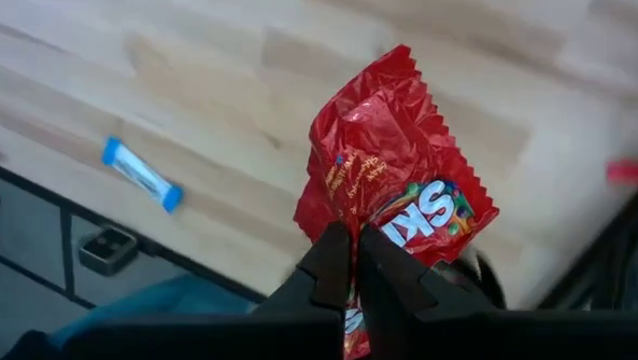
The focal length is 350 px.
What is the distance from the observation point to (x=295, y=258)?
36.9 centimetres

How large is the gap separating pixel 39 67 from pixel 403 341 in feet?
1.514

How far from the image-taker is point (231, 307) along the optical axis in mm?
433

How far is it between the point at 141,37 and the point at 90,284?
221.5 centimetres

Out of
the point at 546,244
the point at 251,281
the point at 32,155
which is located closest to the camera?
the point at 546,244

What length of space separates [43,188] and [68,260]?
1976 mm

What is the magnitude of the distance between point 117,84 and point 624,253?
45.7 centimetres

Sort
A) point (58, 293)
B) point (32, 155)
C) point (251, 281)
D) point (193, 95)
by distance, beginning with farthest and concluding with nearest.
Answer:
1. point (58, 293)
2. point (32, 155)
3. point (251, 281)
4. point (193, 95)

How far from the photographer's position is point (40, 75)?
1.237ft

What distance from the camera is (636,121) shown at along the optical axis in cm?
22.9

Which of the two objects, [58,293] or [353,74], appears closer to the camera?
[353,74]

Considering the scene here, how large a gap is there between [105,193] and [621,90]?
50.0cm

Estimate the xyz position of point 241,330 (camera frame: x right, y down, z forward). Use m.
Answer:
(-0.008, 0.015, 0.034)

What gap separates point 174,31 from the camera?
12.12 inches

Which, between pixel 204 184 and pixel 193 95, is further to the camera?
pixel 204 184

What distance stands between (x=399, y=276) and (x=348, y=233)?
27mm

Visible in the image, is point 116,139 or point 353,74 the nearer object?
point 353,74

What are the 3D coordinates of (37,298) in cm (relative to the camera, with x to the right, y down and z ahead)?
(-186.0, 77.9, 231.9)

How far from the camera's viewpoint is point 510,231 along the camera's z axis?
28.7 centimetres

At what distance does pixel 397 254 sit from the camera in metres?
0.082

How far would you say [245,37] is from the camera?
29.0 cm

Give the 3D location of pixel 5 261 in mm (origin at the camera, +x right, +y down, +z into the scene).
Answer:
(-2011, 523, 2266)

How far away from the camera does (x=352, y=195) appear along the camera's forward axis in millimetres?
103
